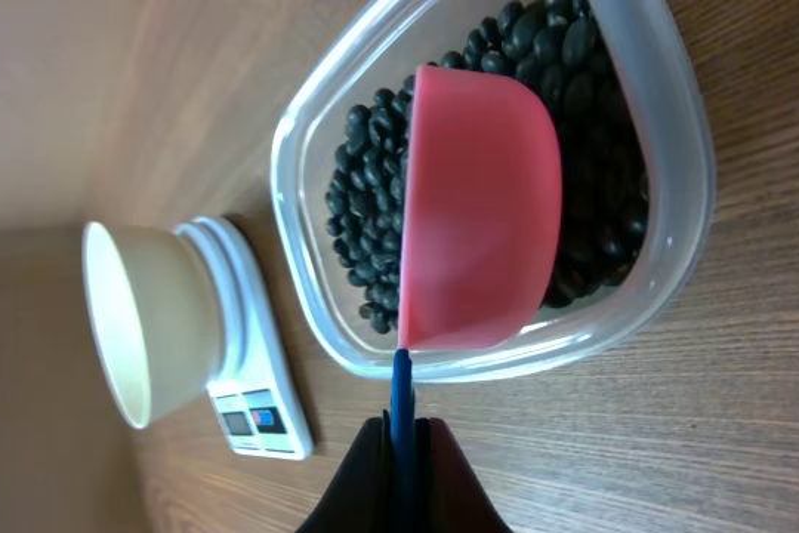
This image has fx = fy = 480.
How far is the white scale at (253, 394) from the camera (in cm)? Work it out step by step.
Real size: about 21.5 cm
Opposite edges: (199, 217), (272, 457)
Size in the image = sqrt((272 - 199)^2 + (457 - 217)^2) = 251 px
Distance from the camera = focal length * real size / size in the image = 480 * 21.5 / 251 = 41.1 cm
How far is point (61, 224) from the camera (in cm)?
102.1
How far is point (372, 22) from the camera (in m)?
0.15
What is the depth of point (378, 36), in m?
0.16
